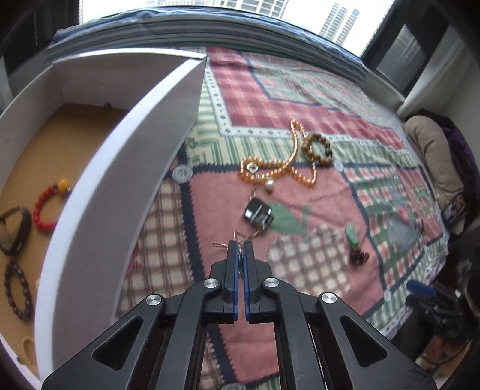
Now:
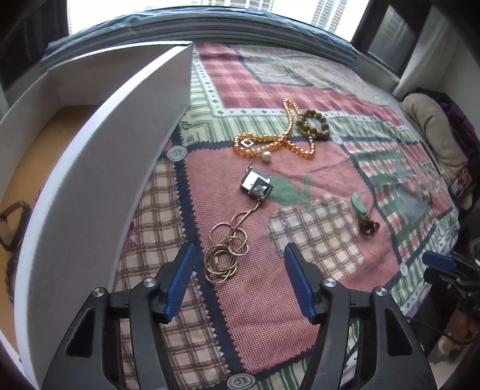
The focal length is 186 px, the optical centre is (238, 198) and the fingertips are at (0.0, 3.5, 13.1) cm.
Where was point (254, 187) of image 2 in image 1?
[256, 217]
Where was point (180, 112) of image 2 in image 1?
[188, 127]
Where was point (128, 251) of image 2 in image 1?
[134, 272]
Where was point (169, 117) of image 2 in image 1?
[177, 134]
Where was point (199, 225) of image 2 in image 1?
[202, 251]
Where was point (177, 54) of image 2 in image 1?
[191, 70]
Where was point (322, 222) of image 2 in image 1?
[315, 251]
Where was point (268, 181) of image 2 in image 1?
[270, 211]
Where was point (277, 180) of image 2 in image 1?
[277, 209]
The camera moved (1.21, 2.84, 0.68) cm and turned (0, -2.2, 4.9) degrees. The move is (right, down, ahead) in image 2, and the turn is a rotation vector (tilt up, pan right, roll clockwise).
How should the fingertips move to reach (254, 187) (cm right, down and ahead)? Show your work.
Same point in image 1: (256, 217)
Lens distortion: small
Corrected for the turn = (256, 217) rotated by (0, 2.2, -4.9) degrees = (265, 215)
Shift in y = 215 - 187 = 28 px
Pixels from centre = 215 - 198 = 17 px
Depth = (focal length * move down - pixels from centre * move ahead) / shift = (186 * 2.84 - 17 * 0.68) / 28 = (528.24 - 11.56) / 28 = 516.68 / 28 = 18.5 cm
Right of the camera = (x - centre x) * depth / focal length = (254 - 238) * 18.5 / 186 = 1.6 cm
Down from the camera = (y - centre y) * depth / focal length = (187 - 198) * 18.5 / 186 = -1.1 cm
From the fingertips = (right, down, depth) - fingertips = (1.6, -1.1, 18.5) - (0.0, 3.5, 13.1) = (1.6, -4.6, 5.4) cm
Between the fingers? no
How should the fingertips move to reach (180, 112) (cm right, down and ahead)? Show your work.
Same point in image 1: (188, 127)
Lens distortion: too large to triangulate
Depth ~ 21.7 cm
Right of the camera ~ -7.6 cm
Down from the camera ~ -11.4 cm
From the fingertips = (right, down, depth) - fingertips = (-7.6, -11.4, 21.7) - (0.0, 3.5, 13.1) = (-7.6, -14.9, 8.6) cm
Between the fingers? no
